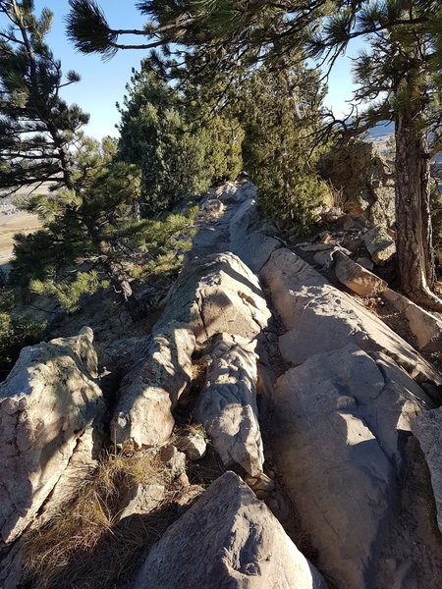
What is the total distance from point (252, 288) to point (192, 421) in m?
3.83

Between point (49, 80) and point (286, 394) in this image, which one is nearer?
point (286, 394)

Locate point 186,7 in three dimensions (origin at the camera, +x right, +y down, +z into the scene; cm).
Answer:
(-38, -316, 351)

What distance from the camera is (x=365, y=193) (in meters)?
9.89

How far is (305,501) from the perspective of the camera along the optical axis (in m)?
3.17

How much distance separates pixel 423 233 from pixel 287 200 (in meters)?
3.25

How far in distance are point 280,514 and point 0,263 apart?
3921cm

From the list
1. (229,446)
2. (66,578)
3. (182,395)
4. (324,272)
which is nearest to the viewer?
(66,578)

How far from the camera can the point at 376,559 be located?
2641 mm

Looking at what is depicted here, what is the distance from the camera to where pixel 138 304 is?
987 cm

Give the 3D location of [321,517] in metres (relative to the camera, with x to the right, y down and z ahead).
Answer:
(0.94, 2.09, 2.99)

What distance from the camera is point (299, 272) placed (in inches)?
292

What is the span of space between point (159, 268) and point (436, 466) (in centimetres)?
749

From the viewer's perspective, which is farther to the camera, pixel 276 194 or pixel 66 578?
pixel 276 194

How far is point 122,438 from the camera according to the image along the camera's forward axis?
336 cm

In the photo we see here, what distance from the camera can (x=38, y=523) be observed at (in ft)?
8.98

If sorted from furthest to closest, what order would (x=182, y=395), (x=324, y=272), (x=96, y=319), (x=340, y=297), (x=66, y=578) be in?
1. (x=96, y=319)
2. (x=324, y=272)
3. (x=340, y=297)
4. (x=182, y=395)
5. (x=66, y=578)

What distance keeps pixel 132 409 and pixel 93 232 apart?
5.93 meters

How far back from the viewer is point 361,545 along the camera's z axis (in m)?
2.71

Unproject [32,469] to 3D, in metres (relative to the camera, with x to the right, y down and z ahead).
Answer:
(-1.66, 1.55, 2.83)

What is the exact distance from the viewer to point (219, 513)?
2.57 metres

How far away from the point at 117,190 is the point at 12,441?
21.3 ft
